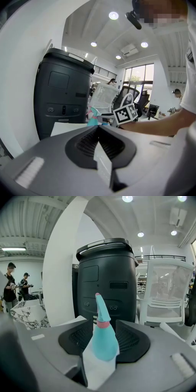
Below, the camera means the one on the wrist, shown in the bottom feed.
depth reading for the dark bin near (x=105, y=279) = 0.392 m
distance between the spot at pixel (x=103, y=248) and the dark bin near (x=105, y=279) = 0.249 m
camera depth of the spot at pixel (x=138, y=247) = 3.601 m
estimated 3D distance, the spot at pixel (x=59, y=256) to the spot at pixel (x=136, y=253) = 6.401 m
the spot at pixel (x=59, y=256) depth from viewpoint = 0.373 m
